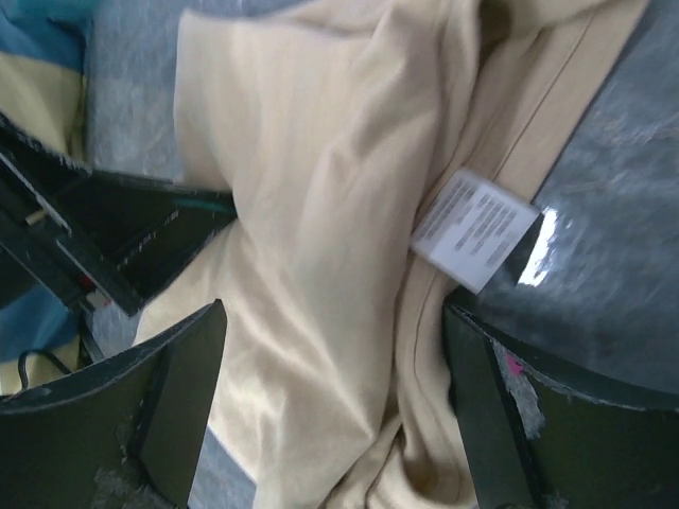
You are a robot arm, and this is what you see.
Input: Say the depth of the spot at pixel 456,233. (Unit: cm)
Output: 13 centimeters
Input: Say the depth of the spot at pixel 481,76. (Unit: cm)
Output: 13 centimeters
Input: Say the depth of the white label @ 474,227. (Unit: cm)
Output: 13 centimeters
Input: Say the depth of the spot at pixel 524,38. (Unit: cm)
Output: 12 centimeters
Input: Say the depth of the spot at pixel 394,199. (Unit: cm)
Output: 13 centimeters
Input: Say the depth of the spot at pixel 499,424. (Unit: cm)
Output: 10 centimeters
